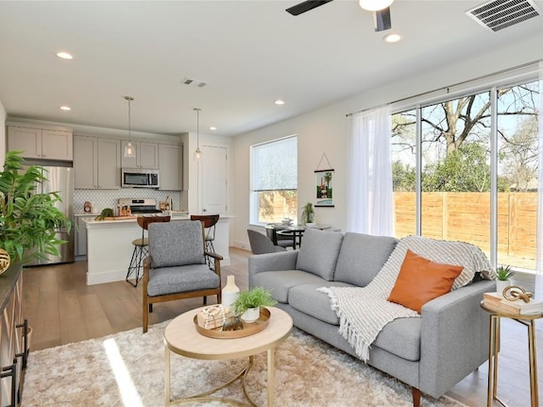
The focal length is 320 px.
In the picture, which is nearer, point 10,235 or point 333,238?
point 10,235

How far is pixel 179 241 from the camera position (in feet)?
11.5

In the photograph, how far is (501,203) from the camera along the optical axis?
11.1 feet

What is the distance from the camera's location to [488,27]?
2.79 m

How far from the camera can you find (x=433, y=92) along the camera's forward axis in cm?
380

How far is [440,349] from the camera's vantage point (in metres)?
1.75

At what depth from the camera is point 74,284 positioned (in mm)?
4574

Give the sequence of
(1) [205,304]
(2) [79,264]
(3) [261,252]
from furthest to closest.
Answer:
(2) [79,264] → (3) [261,252] → (1) [205,304]

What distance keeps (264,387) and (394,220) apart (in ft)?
9.49

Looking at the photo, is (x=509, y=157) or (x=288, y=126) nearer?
(x=509, y=157)

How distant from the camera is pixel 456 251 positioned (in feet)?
7.50

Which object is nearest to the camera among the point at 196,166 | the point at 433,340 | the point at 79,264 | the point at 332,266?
the point at 433,340

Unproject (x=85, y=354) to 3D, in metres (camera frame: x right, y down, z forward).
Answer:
(-1.42, 1.15, 2.51)

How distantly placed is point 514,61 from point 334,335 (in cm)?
313

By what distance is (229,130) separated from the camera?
23.7 feet

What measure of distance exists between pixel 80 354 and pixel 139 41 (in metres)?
2.73

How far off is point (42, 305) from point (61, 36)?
283 cm

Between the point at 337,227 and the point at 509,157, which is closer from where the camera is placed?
the point at 509,157

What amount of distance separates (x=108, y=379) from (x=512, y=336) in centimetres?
325

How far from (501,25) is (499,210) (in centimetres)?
179

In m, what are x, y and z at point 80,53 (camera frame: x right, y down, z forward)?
(-1.92, -1.51, 3.32)

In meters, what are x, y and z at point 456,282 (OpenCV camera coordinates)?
(1.24, 0.53, 2.14)

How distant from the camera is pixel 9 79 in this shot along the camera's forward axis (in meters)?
4.07
